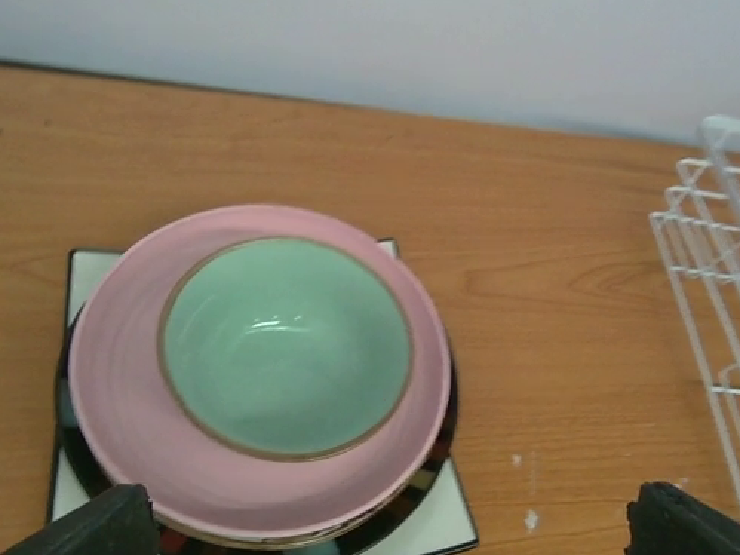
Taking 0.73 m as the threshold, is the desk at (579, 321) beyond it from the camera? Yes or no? No.
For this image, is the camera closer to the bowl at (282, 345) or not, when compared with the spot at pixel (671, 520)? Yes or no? No.
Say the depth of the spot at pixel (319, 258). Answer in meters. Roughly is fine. It's about 0.31 m away.
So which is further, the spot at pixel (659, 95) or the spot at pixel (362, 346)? The farther one is the spot at pixel (659, 95).
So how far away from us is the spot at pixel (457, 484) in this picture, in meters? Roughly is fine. It's roughly 0.32 m from the lens.
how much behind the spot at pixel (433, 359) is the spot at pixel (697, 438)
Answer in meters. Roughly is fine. Looks like 0.07 m.
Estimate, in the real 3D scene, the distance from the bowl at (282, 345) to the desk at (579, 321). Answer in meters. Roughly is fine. It's about 0.25 m.
